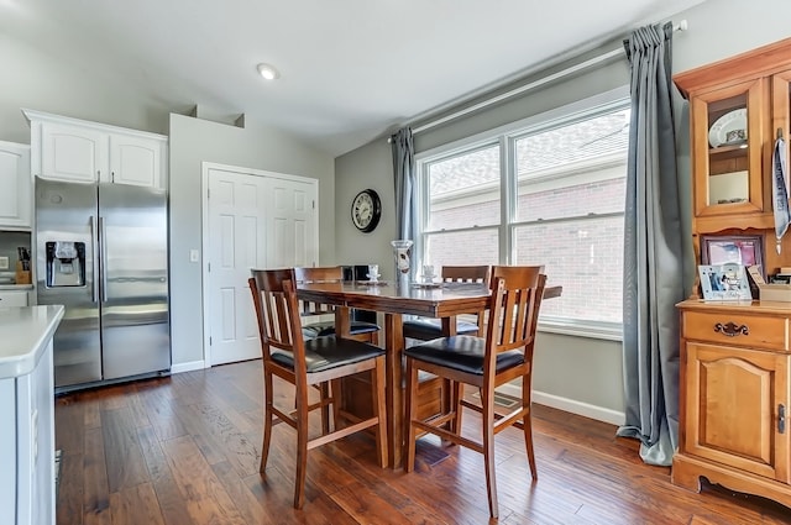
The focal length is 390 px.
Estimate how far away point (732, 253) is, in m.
1.908
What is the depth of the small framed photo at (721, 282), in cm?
179.6
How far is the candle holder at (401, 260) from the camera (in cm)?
241.4
